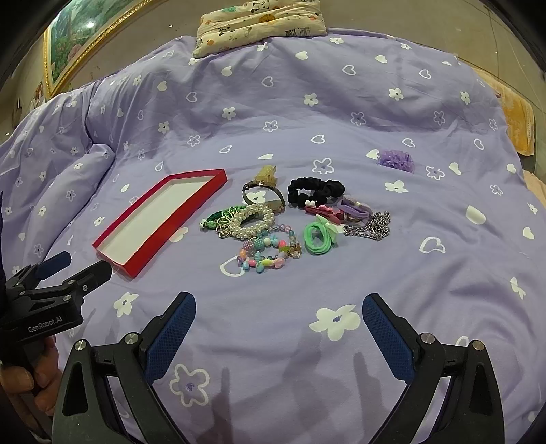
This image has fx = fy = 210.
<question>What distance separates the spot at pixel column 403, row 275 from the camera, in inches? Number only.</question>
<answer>7.0</answer>
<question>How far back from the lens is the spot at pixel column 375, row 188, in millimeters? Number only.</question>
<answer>315</answer>
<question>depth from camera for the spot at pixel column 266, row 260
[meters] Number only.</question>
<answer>0.236</answer>
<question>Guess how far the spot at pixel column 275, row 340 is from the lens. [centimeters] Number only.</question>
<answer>15.7</answer>
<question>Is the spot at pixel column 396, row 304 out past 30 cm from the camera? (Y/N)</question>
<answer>N</answer>
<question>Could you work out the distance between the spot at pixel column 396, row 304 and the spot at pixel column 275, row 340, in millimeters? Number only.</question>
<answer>108</answer>
